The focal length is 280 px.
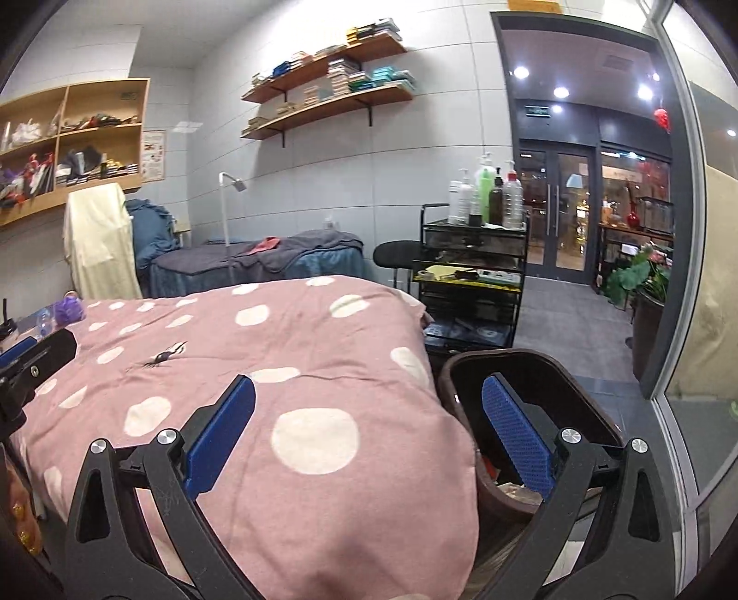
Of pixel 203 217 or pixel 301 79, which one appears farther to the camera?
pixel 203 217

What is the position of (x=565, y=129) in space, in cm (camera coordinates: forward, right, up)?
(281.4, 281.4, 244.6)

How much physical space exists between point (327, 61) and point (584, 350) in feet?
8.791

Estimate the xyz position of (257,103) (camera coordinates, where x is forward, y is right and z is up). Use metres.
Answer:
(1.626, -0.842, 1.462)

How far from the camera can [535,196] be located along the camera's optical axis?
3491 millimetres

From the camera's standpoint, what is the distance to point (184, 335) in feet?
1.442

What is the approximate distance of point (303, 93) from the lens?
1.465 metres

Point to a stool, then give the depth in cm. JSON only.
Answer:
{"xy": [396, 254], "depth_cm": 127.8}

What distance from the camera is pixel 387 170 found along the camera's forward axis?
137.7 centimetres

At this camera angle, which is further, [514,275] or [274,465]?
[514,275]

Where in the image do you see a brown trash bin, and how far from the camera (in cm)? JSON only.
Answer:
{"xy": [544, 369], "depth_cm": 40.1}

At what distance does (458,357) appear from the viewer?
0.422 metres

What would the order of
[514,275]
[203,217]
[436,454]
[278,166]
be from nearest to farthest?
[436,454]
[514,275]
[278,166]
[203,217]

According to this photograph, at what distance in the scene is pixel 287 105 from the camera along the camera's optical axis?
4.473ft

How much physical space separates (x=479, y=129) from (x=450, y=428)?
130.4cm

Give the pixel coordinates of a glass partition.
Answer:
(695,324)

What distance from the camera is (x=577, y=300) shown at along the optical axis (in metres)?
2.816

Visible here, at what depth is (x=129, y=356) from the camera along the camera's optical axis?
373mm

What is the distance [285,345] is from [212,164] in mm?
2557

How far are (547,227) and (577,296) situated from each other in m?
1.190
